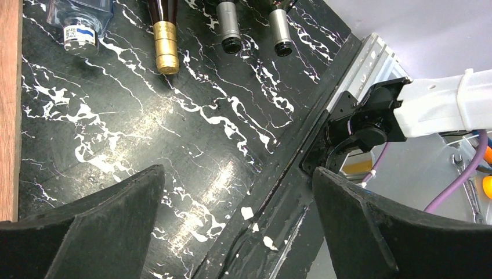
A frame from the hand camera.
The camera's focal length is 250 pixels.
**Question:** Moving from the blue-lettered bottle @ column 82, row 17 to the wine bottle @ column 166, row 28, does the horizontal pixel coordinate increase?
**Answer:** yes

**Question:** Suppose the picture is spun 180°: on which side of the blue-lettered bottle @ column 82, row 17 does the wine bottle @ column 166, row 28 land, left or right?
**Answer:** left

